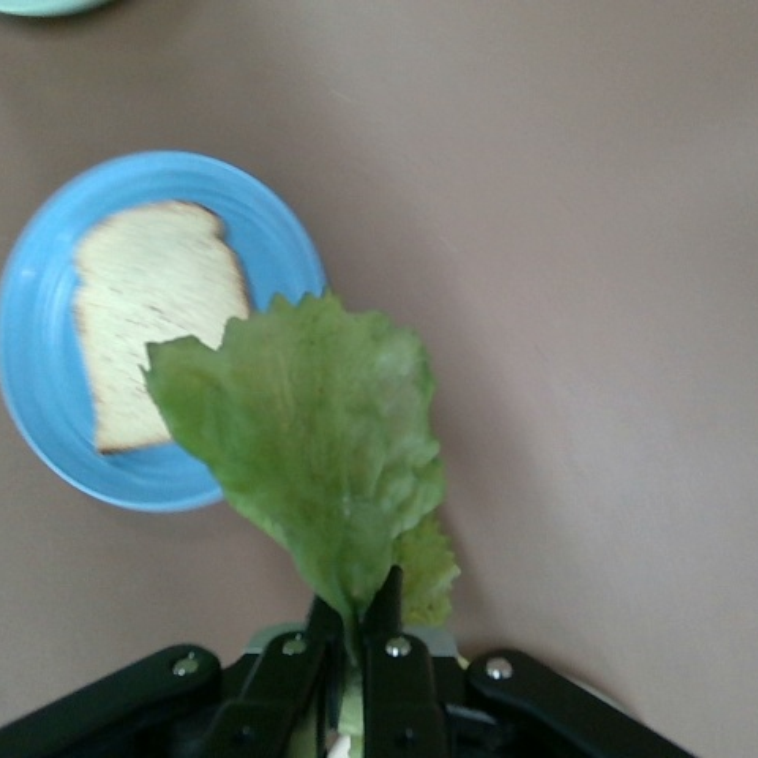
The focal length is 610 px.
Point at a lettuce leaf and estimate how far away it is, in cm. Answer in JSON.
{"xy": [303, 414], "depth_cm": 14.9}
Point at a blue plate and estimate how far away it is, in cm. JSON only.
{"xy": [38, 354], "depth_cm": 34.9}
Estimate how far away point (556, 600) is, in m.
0.32
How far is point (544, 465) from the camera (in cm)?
32.6
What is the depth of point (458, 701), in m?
0.11
